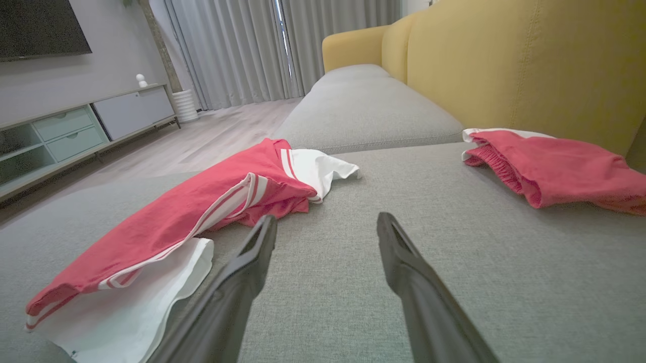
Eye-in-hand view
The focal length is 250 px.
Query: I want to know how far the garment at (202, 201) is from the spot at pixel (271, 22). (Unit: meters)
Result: Close to 3.668 meters.
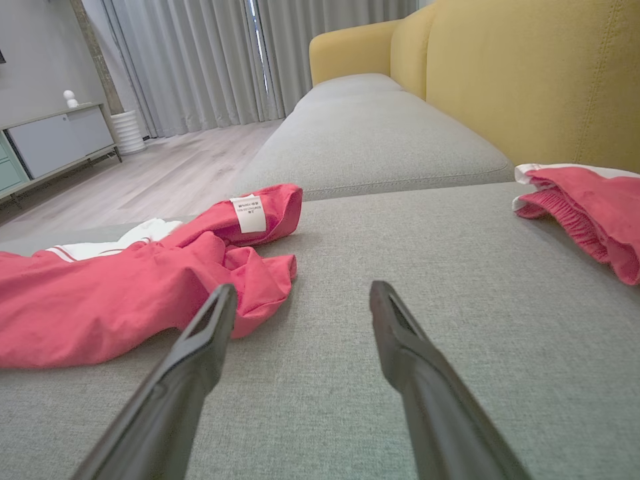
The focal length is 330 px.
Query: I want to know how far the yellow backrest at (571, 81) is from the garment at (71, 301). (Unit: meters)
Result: Close to 0.686 meters.
